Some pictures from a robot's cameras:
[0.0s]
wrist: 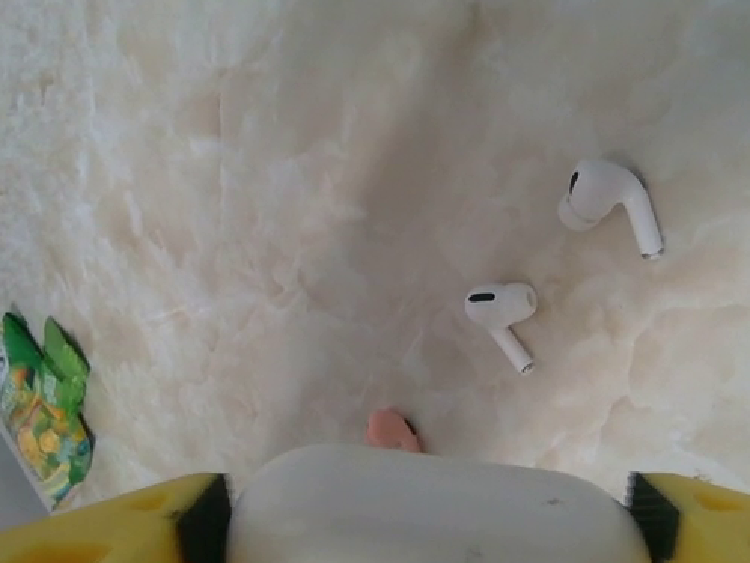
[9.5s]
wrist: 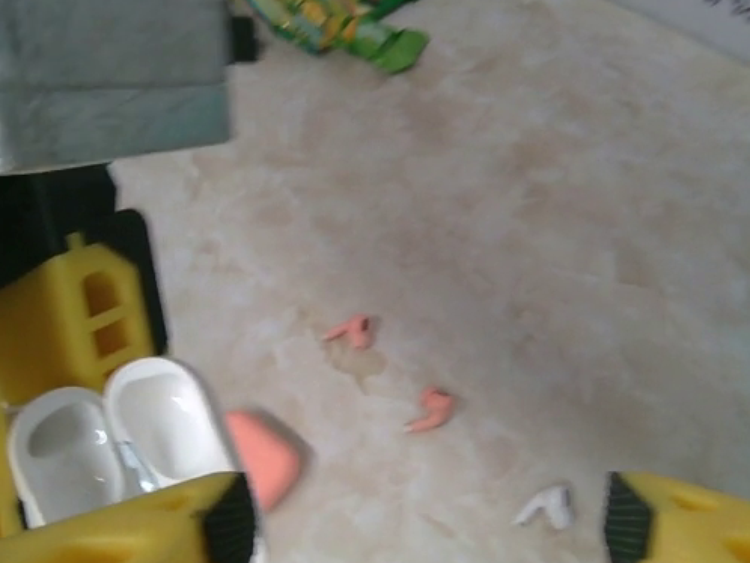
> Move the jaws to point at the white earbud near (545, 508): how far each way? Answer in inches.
Roughly 3 inches to the right and 7 inches down.
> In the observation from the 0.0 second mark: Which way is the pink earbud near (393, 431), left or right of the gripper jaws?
Left, that's it.
